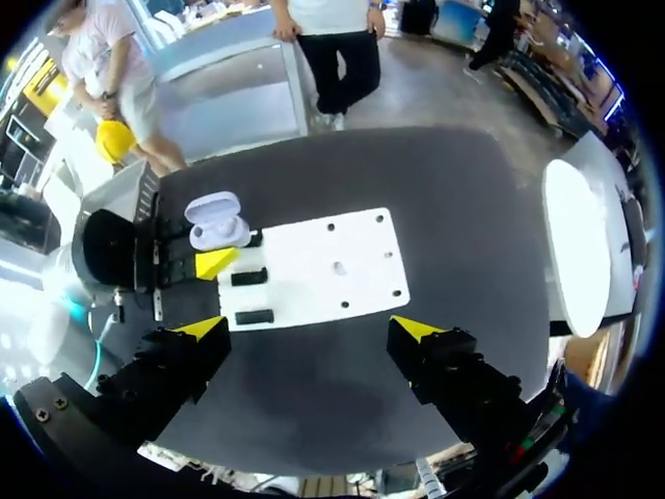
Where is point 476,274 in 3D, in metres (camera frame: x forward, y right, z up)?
(0.310, 0.273, -0.054)

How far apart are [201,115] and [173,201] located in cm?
146.6

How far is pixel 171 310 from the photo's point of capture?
0.33 metres

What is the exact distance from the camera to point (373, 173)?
0.37m

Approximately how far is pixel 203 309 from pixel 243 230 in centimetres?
24.5

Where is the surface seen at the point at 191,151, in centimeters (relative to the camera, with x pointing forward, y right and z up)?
(125.8, -89.7, 65.0)

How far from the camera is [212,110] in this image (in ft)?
4.40

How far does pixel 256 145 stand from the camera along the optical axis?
1227mm

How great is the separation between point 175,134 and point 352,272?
5.937 feet

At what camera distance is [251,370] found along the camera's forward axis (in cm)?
30.0

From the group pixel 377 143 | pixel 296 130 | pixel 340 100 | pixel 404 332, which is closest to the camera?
pixel 404 332

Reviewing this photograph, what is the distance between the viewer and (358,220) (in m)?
0.34

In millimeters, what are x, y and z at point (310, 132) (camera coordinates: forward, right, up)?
(1223, -58, 679)

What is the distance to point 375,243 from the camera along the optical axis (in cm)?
33.3

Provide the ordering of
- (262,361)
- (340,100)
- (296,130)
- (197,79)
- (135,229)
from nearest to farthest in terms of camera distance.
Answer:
(135,229) → (262,361) → (340,100) → (296,130) → (197,79)

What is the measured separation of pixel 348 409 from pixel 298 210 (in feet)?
1.11

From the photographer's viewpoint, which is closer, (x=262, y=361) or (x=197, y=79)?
(x=262, y=361)

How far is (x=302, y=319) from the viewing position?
314 millimetres

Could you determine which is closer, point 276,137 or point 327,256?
point 327,256

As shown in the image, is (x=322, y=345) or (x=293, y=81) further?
(x=293, y=81)

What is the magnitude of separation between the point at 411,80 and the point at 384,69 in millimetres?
261

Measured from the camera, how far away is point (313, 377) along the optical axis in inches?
11.54

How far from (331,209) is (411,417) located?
15.23 inches
